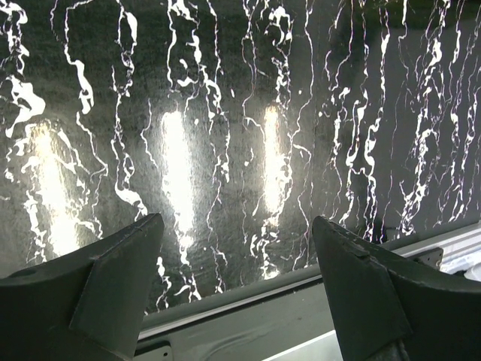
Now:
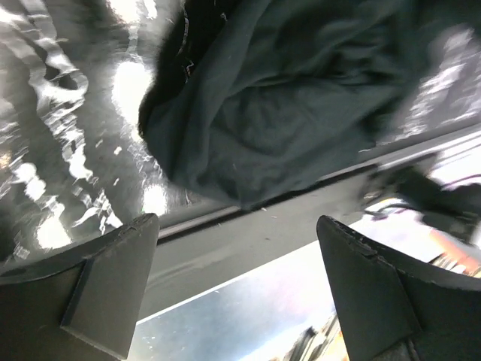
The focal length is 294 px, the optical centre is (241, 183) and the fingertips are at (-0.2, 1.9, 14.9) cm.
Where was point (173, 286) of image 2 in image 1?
[229, 353]
